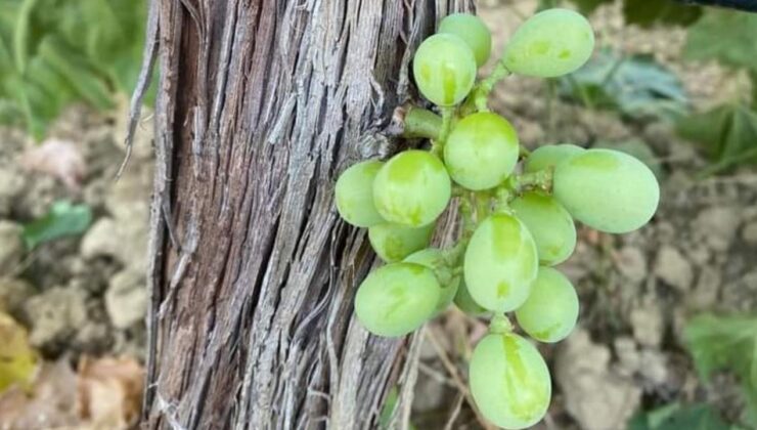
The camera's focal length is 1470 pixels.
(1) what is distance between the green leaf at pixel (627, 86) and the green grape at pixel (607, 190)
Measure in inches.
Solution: Roughly 13.8 in
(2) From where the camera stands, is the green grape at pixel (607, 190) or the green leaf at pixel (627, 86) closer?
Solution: The green grape
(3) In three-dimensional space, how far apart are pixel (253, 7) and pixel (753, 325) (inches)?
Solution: Roughly 10.2 in
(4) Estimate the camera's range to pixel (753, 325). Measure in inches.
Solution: Roughly 21.6 in
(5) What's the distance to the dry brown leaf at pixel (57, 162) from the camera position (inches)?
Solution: Roughly 26.5 in
